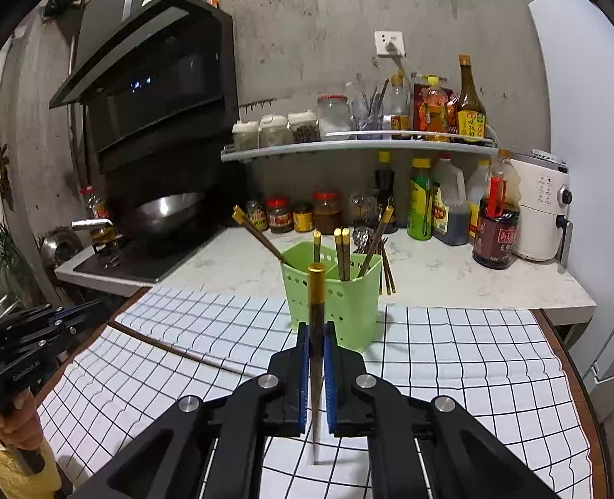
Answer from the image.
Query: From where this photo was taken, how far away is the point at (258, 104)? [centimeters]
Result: Maybe 76.0 cm.
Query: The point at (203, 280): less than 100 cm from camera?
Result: Yes
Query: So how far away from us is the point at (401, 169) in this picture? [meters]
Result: Approximately 0.712 m.
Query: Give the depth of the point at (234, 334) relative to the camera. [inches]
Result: About 16.8 in.
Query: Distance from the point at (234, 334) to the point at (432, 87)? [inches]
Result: approx 29.8 in
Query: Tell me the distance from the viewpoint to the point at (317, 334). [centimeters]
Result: I'd say 10.8 cm.
